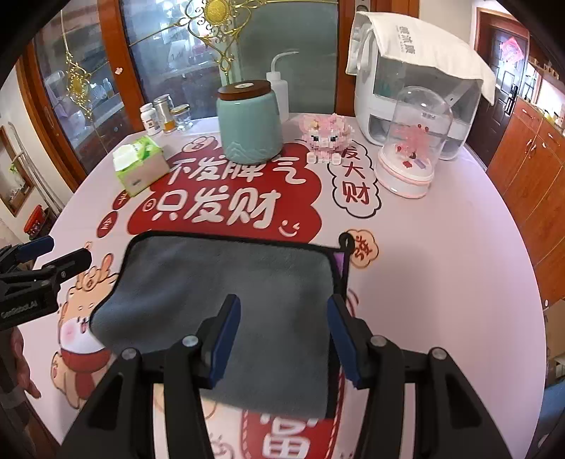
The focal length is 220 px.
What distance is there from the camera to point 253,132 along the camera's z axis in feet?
1.019

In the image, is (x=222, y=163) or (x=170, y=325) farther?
(x=222, y=163)

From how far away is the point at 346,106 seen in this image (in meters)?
0.482

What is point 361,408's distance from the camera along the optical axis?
6.13 inches

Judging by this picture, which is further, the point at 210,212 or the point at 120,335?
the point at 210,212

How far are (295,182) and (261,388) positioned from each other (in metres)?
0.287

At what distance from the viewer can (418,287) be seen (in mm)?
223

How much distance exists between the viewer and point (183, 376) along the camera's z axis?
56 millimetres

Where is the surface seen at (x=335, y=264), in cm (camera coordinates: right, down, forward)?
(5.8, 2.4, 23.7)

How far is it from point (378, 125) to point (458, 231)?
0.248 m

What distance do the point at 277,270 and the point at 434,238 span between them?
0.760ft

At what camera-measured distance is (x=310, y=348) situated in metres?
0.185

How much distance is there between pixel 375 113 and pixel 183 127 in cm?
48.6

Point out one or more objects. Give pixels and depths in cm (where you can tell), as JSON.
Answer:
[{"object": "round table", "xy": [459, 282], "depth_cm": 21.8}, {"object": "teal jar", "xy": [249, 122], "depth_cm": 29.5}, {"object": "green tissue box", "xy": [140, 164], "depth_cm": 31.8}, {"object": "white appliance", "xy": [417, 81], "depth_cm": 25.7}, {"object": "glass dome", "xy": [411, 148]}]

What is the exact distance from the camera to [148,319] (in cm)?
19.9

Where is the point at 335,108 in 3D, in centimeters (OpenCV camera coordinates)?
(14.6, -37.5, 50.5)

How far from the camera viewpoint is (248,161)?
0.352 m

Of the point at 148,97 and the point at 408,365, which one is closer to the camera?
the point at 408,365
